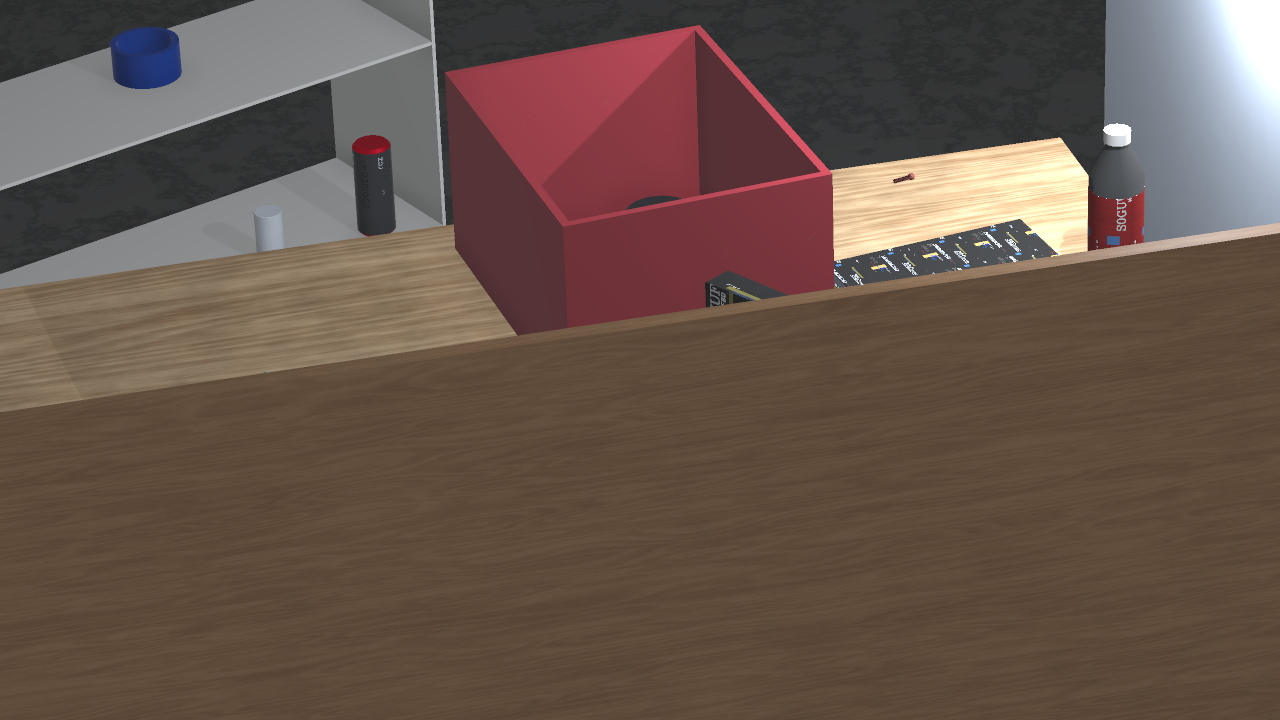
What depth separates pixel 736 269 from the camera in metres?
5.094

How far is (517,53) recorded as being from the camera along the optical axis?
777.7cm

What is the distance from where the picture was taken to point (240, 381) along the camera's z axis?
4446mm

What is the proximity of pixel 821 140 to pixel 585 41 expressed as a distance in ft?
1.741

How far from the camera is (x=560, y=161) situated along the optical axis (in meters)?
5.419

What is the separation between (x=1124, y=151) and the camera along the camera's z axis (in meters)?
5.257

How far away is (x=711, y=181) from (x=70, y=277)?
139.4 centimetres

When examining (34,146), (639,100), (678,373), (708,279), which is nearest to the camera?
(678,373)

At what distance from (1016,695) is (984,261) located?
67.8 centimetres

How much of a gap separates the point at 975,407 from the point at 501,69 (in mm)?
921

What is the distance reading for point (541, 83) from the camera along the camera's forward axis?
536.5 centimetres

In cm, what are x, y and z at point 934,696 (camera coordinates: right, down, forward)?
(29.2, 33.4, 479.1)

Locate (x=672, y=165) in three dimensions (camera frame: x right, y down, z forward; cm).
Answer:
(3.7, -22.0, 547.2)

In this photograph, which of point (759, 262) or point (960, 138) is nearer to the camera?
point (759, 262)

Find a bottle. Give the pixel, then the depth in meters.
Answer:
[1115, 193], 5.262 meters

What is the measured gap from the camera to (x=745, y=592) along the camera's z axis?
184.16 inches

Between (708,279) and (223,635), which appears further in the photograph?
(708,279)

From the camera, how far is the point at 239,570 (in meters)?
4.528
